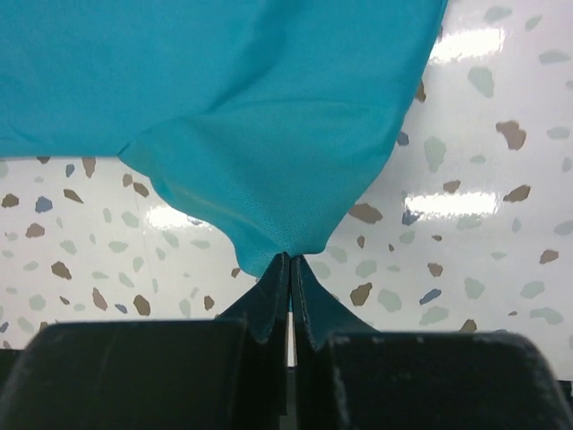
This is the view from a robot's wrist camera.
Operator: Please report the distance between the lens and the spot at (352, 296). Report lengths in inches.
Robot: approx. 9.8 in
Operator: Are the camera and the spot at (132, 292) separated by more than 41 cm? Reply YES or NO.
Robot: NO
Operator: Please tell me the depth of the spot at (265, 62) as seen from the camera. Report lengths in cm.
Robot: approx. 21.6 cm
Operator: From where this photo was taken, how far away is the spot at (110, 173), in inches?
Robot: approx. 10.2 in
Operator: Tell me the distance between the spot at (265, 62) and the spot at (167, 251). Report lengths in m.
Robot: approx. 0.153 m
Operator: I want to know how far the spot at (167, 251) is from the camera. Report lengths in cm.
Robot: approx. 26.8 cm
